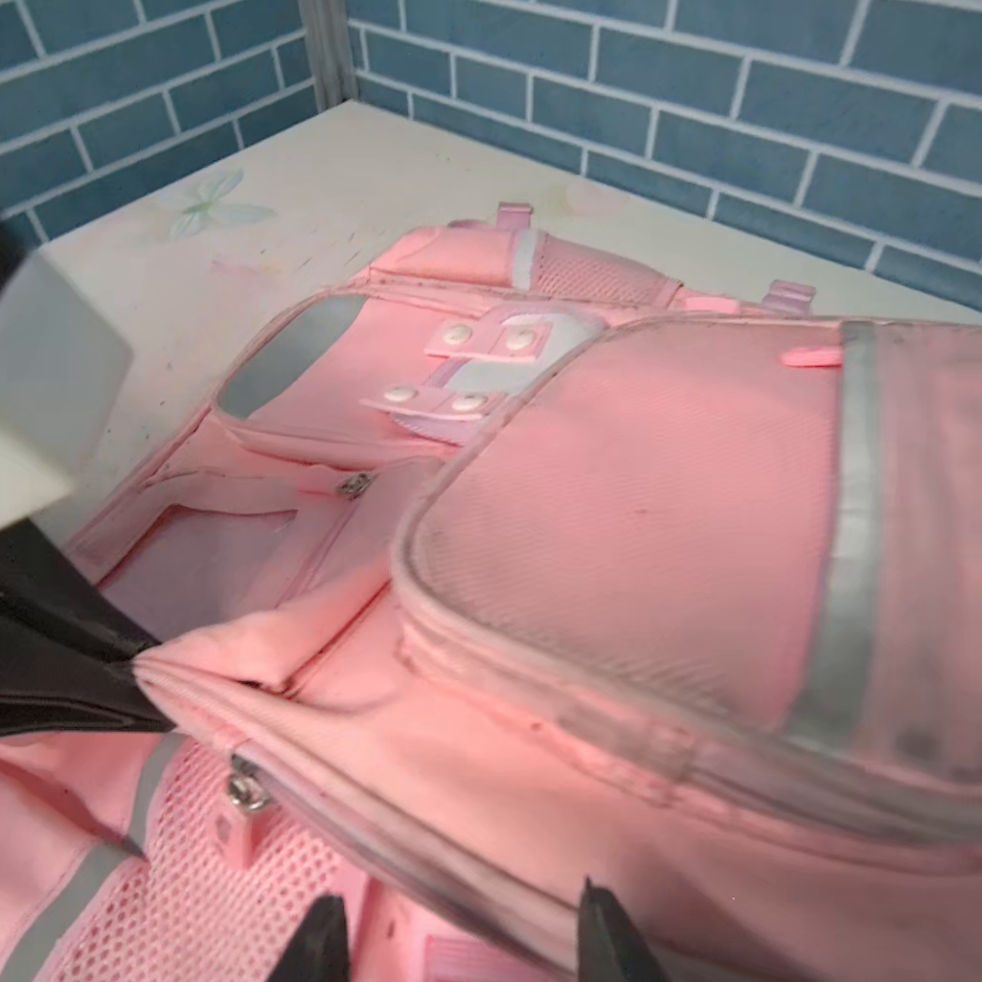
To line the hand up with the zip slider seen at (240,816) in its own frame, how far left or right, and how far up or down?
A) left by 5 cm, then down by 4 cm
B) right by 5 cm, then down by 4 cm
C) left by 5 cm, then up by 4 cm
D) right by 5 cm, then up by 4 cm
A)
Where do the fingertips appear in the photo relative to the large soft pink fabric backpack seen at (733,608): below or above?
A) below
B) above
A)
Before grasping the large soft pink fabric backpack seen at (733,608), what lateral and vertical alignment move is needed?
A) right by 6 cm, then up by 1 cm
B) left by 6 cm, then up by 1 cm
A)
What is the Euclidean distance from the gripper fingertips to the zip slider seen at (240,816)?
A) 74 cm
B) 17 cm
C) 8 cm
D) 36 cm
C)
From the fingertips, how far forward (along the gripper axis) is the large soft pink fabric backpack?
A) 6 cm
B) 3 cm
A)
